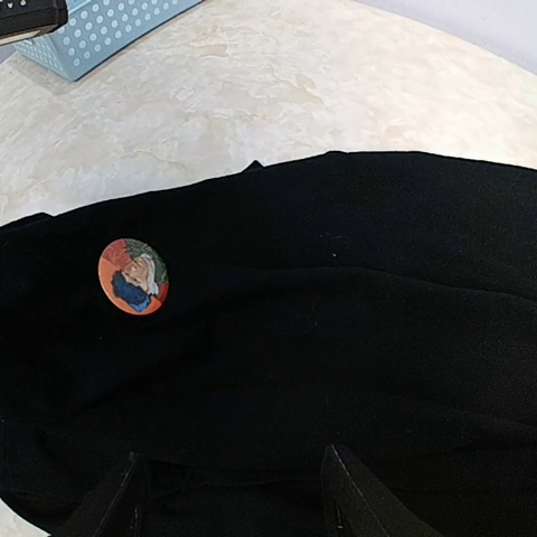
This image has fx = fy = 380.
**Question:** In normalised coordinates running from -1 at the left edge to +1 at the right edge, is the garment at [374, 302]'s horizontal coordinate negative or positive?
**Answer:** Positive

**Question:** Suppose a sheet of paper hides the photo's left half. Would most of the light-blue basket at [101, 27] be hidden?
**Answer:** Yes

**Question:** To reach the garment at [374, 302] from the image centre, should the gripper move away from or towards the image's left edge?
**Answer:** Away from

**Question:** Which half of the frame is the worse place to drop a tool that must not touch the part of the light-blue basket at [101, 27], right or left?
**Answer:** Left

